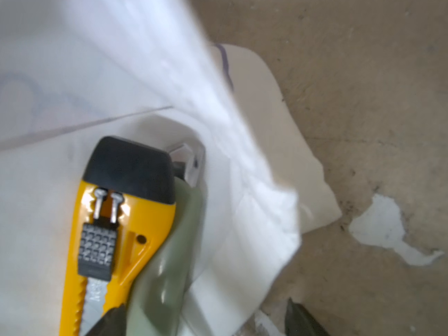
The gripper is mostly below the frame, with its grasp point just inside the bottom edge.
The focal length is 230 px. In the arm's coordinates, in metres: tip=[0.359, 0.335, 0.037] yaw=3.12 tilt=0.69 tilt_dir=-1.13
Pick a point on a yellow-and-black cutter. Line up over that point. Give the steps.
Yellow-and-black cutter: pixel (125, 200)
Where the gripper would land: (222, 302)
Error right in the picture ≈ -0.027 m
Error up in the picture ≈ 0.045 m
Picture right, in the arm's axes = (cos(yaw), sin(yaw)) = (cos(3.12), sin(3.12)) = (-1.000, 0.022)
Picture up, in the arm's axes = (-sin(yaw), cos(yaw)) = (-0.022, -1.000)
Move = error right · picture right + error up · picture up = -0.027 · (-1.000, 0.022) + 0.045 · (-0.022, -1.000) = (0.026, -0.046) m
New position = tip + move = (0.359, 0.335) + (0.026, -0.046) = (0.385, 0.289) m
Length of the move = √(0.026² + (-0.046)²) = 0.053 m
Lined up before moving (within 0.02 m)? 0.053 ≥ 0.02, so no
